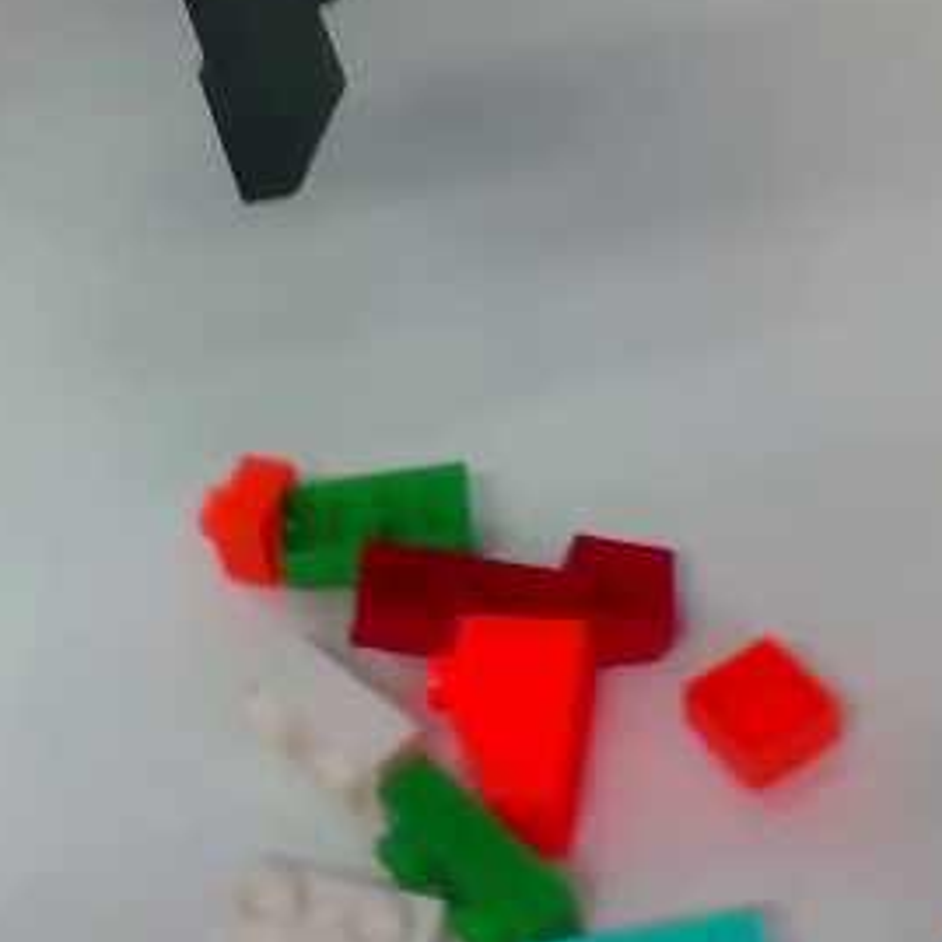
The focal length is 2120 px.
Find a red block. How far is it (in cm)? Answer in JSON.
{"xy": [516, 677], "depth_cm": 31.2}
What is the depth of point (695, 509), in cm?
34.2
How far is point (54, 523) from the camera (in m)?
0.375
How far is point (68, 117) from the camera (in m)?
0.450
